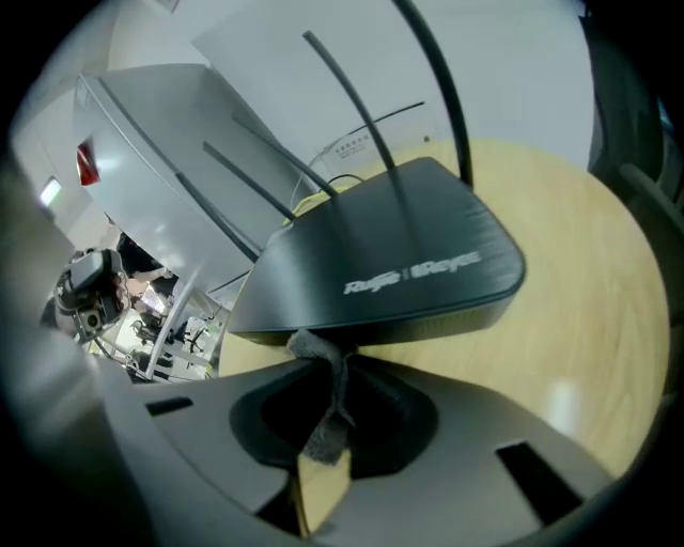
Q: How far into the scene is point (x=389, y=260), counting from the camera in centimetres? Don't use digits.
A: nine centimetres
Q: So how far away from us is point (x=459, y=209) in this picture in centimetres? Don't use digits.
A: eight centimetres
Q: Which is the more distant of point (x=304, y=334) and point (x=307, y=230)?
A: point (x=307, y=230)
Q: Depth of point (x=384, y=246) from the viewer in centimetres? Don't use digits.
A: ten centimetres
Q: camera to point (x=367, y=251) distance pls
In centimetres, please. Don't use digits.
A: eleven centimetres
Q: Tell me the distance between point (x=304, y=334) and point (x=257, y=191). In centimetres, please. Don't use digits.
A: twenty-two centimetres
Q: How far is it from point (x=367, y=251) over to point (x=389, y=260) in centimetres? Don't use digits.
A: two centimetres
